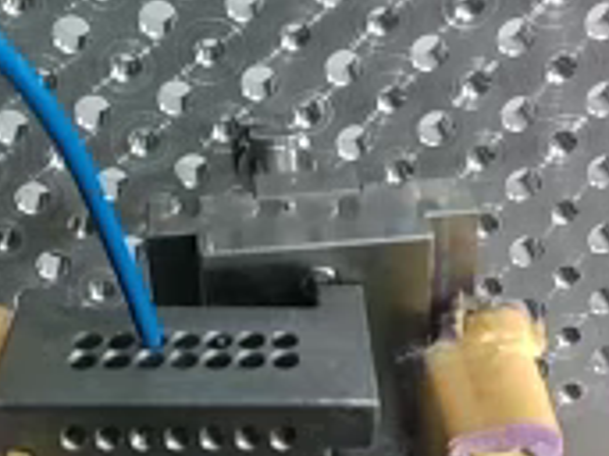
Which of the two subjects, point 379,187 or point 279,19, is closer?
point 379,187

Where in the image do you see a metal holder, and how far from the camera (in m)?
(283, 215), 0.127 m

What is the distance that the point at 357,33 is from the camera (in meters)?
0.244

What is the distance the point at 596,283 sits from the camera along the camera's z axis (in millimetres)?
288

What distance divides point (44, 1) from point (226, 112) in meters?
0.049

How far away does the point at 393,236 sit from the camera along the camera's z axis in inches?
4.86

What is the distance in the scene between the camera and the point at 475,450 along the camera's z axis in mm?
114

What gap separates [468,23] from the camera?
0.246 meters

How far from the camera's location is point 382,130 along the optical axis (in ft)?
0.847

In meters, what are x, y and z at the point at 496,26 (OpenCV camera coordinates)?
(0.044, -0.046, 0.247)

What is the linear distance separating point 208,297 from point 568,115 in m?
0.160

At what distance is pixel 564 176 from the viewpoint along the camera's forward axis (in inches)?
10.63

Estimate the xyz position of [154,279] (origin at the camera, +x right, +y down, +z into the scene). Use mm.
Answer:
(-18, 6, 125)

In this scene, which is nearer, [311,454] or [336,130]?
[311,454]

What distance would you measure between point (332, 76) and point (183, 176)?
0.044 metres

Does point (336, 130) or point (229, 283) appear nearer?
point (229, 283)

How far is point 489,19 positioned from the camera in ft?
0.807

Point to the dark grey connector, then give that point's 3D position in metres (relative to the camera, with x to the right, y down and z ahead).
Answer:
(176, 382), at (-0.013, 0.016, 0.109)

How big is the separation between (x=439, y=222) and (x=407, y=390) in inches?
0.80
